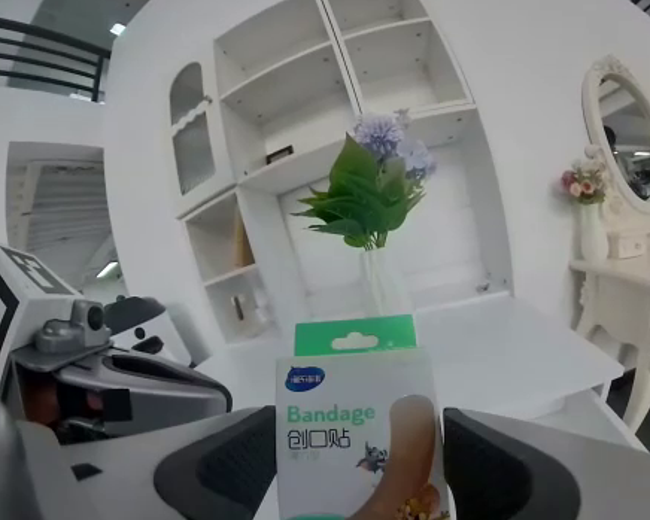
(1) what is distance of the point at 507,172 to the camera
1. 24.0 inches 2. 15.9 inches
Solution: 1. 24.0 inches
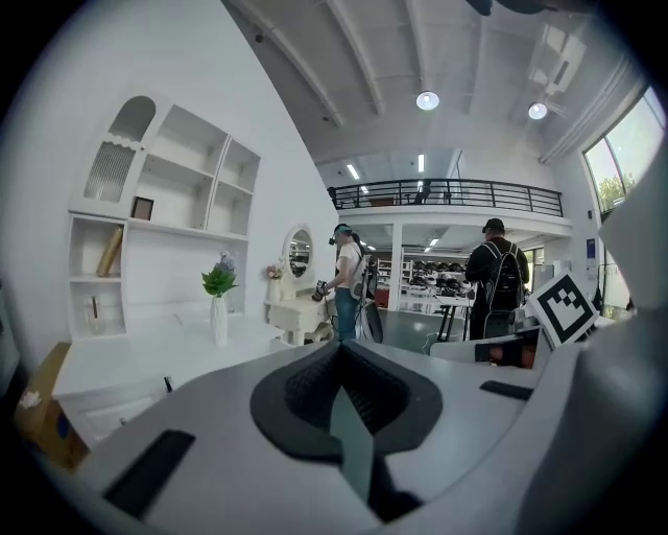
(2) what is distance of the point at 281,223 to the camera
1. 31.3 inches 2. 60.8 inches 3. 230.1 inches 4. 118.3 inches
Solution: 2. 60.8 inches
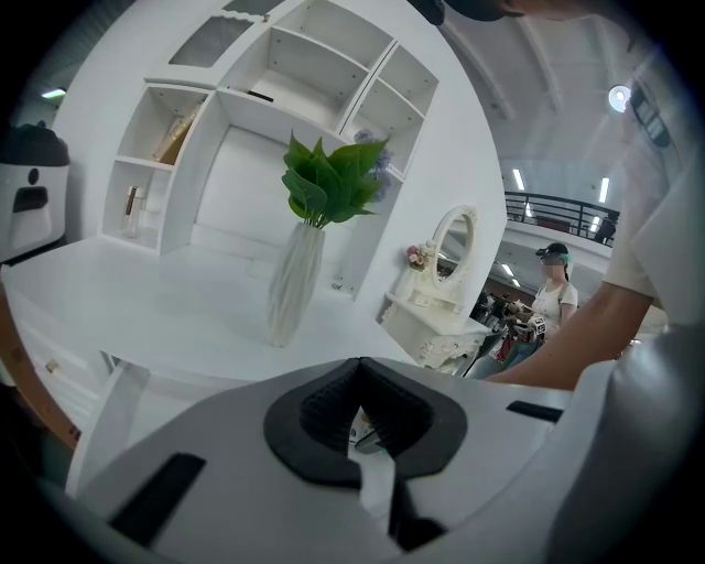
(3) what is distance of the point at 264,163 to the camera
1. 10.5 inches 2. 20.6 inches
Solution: 2. 20.6 inches
